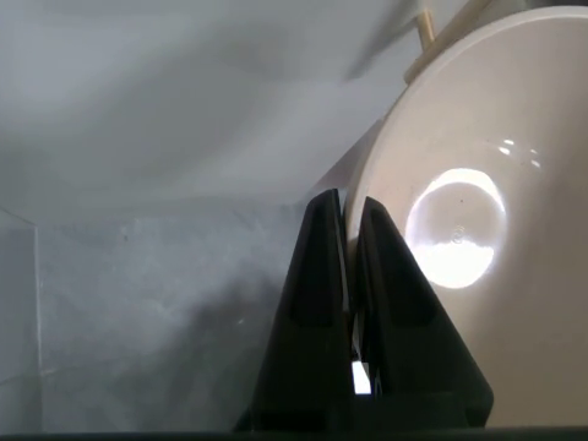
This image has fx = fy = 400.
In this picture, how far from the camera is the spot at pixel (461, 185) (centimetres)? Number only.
16.5

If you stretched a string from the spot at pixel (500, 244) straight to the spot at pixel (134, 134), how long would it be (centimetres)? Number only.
28.9

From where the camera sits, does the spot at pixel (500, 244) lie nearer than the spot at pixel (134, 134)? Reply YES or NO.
YES.

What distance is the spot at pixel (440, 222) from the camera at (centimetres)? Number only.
16.7

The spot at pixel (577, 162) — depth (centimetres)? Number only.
15.7

